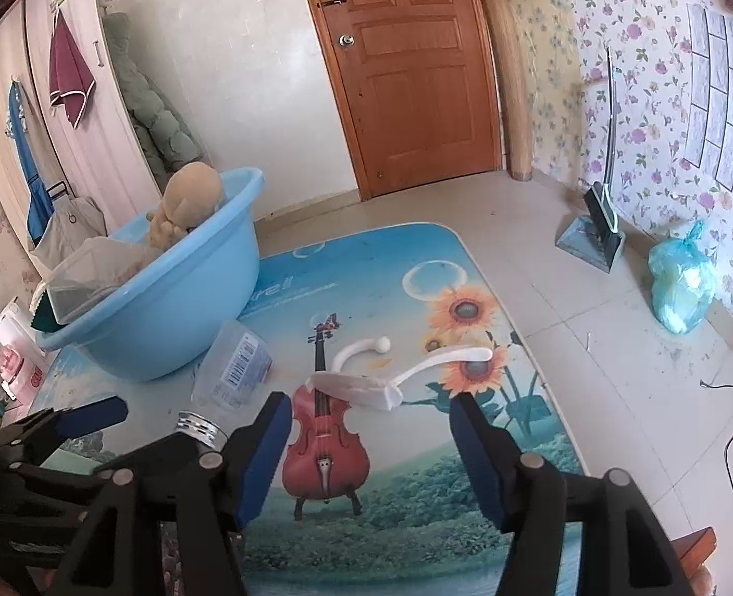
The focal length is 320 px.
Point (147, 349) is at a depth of 0.174 meters.
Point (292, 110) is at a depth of 1.306 meters.
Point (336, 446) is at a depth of 0.147 meters.
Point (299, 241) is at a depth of 1.503 meters.
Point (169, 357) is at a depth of 0.192 meters.
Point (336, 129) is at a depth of 1.412 meters.
